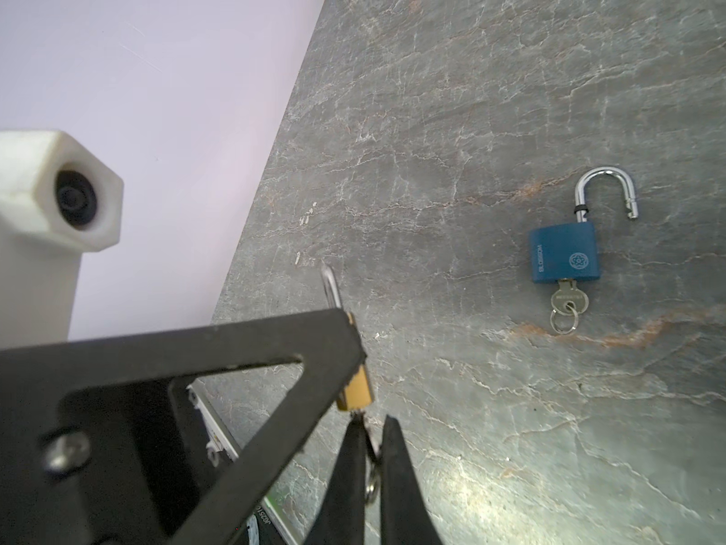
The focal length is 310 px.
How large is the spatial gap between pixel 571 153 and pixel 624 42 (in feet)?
0.27

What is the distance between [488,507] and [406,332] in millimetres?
126

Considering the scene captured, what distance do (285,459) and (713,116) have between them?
0.28 metres

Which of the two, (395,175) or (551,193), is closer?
(551,193)

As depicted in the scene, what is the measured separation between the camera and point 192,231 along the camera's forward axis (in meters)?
0.49

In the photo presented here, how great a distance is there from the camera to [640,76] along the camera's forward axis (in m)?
0.20

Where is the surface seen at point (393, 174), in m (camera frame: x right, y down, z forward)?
(0.034, -0.099, 0.322)

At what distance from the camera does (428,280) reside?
0.27m

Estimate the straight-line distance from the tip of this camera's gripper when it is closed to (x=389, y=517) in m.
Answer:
0.04

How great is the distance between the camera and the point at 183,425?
101 millimetres

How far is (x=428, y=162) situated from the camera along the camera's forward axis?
0.30 metres

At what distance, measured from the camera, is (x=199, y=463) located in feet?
0.33

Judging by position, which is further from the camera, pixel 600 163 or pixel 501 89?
pixel 501 89

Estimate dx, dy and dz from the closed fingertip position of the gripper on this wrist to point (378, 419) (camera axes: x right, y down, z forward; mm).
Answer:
(13, 73, 176)

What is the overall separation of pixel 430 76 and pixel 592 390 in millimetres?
304

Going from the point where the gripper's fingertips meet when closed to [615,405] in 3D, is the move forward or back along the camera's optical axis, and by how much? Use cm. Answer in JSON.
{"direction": "forward", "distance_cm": 7.9}

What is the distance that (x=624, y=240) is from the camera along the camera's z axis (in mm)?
187

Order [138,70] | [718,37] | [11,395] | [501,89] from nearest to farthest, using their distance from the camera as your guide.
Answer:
[11,395], [718,37], [501,89], [138,70]

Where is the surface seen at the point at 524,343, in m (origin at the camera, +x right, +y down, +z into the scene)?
(0.113, 0.046, 0.212)

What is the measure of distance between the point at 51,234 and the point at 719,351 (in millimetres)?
291

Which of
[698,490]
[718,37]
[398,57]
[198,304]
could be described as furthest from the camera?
[198,304]

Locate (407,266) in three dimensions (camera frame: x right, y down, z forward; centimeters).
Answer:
(4.3, -0.6, 28.7)

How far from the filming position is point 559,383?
0.19 metres

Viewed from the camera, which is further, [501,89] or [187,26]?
[187,26]

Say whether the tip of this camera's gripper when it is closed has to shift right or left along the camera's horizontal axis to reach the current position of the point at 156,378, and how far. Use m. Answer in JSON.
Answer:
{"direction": "left", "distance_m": 0.049}

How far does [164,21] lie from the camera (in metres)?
0.41

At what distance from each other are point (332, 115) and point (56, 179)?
36.8cm
